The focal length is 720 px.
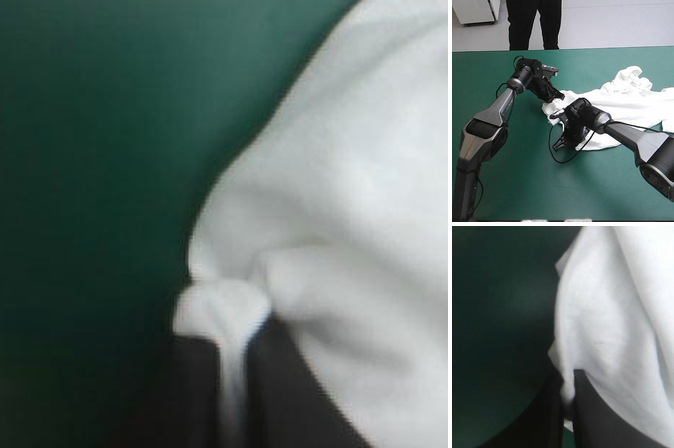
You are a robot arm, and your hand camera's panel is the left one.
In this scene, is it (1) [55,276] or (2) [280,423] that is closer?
(2) [280,423]

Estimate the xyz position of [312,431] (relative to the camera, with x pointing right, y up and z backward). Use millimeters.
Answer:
(10, -24, -83)

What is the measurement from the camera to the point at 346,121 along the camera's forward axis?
0.329 feet

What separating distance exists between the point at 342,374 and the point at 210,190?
3.5 centimetres

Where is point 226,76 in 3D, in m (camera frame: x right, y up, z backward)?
(0.000, 0.024, -0.113)

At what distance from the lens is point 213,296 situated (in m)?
0.112

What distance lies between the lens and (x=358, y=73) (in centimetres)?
10.2

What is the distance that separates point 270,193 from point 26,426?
0.060m

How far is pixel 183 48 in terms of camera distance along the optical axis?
0.364ft

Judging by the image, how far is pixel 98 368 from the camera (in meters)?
0.124

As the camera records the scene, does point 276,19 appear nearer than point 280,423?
No

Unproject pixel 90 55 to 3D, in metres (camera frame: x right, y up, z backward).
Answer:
(-0.021, 0.026, -0.110)

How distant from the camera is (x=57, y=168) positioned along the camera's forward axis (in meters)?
0.114

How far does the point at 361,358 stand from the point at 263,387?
0.075ft

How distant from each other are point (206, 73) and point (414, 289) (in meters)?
0.046

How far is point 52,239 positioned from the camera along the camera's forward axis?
0.117m

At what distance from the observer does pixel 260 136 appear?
4.35 inches

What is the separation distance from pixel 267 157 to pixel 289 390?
0.111ft

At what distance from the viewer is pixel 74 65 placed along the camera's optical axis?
0.110 metres
